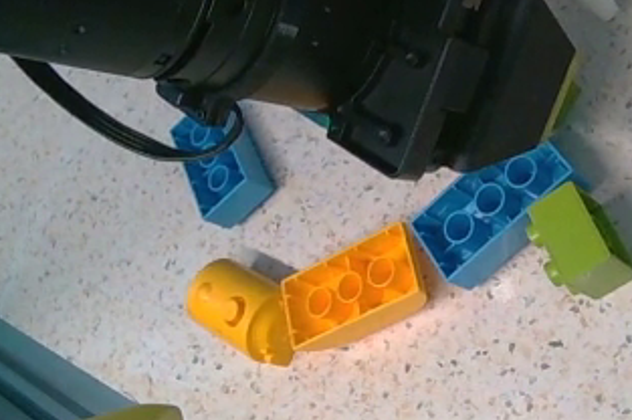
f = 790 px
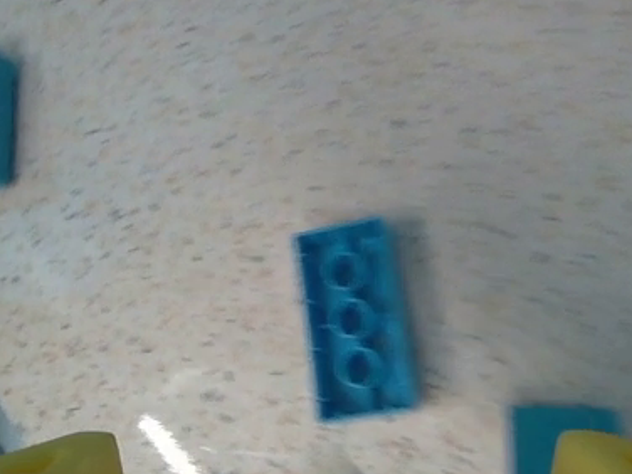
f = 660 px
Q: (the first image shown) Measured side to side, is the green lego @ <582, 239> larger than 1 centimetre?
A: yes
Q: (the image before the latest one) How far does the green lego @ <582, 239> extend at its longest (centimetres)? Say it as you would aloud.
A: four centimetres
